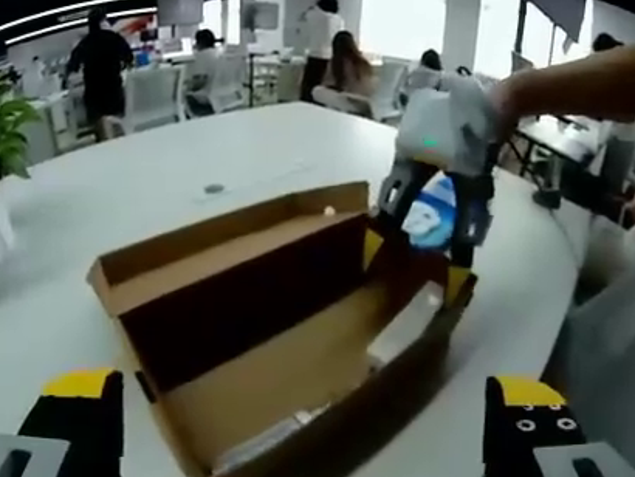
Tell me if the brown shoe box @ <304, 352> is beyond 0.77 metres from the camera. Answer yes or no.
No.

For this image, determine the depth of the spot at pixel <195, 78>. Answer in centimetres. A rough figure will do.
248 centimetres.

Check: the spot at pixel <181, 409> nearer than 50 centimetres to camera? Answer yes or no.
Yes.

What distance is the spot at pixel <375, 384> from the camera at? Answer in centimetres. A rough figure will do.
22 centimetres.

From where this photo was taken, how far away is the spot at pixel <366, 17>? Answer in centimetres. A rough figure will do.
447 centimetres.

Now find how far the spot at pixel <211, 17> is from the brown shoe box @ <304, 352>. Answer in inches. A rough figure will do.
284 inches.

